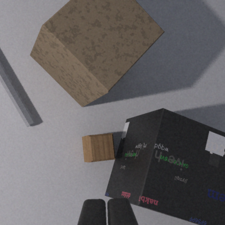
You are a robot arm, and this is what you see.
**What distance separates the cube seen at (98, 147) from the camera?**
The camera is separated from the cube seen at (98, 147) by 0.265 meters.

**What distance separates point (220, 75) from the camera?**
The camera is separated from point (220, 75) by 0.338 meters.

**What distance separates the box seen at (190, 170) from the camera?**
The camera is separated from the box seen at (190, 170) by 0.237 meters.

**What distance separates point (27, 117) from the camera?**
The camera is separated from point (27, 117) by 0.263 meters.

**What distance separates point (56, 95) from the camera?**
The camera is separated from point (56, 95) by 0.280 meters.

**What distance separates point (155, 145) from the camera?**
The camera is separated from point (155, 145) by 0.231 meters.

